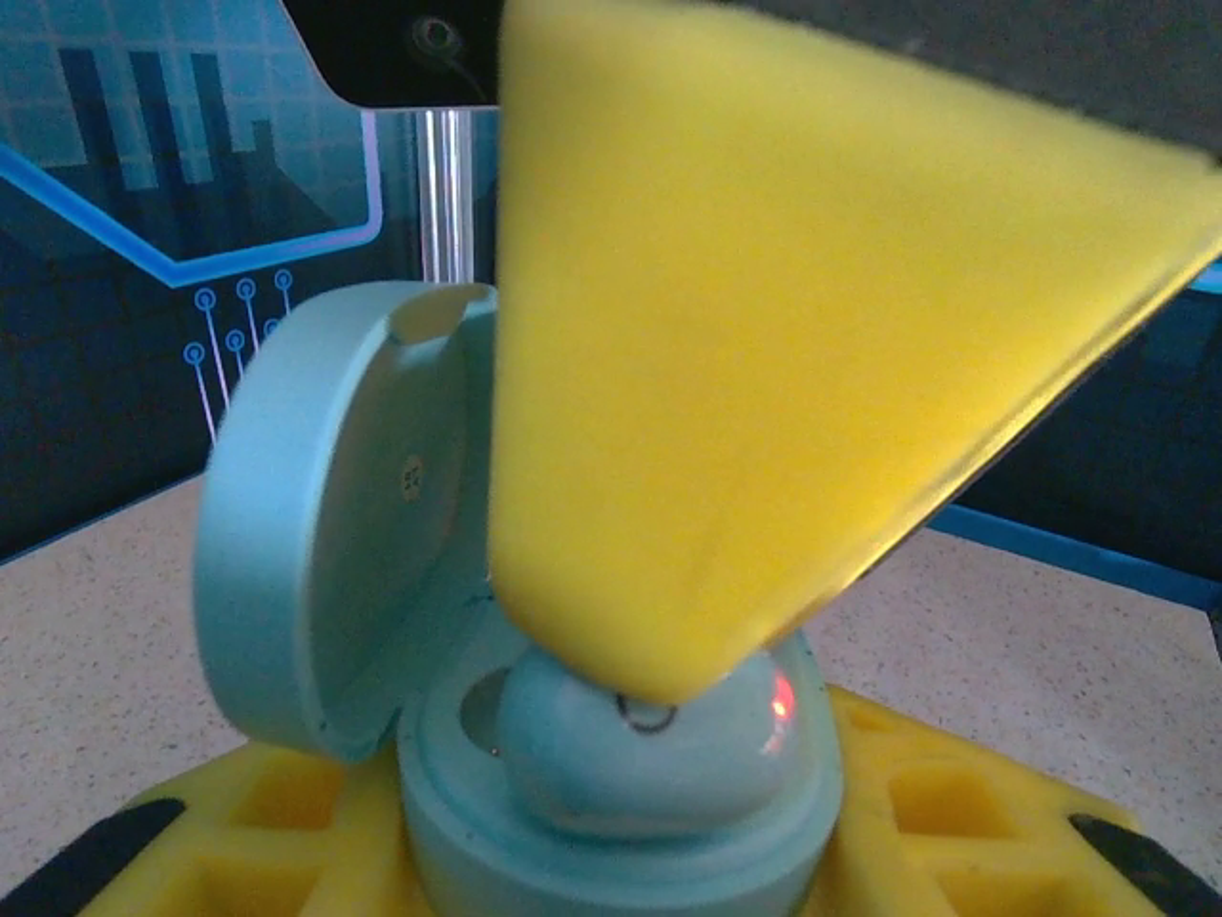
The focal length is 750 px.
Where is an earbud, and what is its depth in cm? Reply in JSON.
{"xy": [604, 765], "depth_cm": 4.6}
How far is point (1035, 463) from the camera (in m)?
0.584
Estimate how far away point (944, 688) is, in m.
0.428
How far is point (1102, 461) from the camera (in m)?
0.560
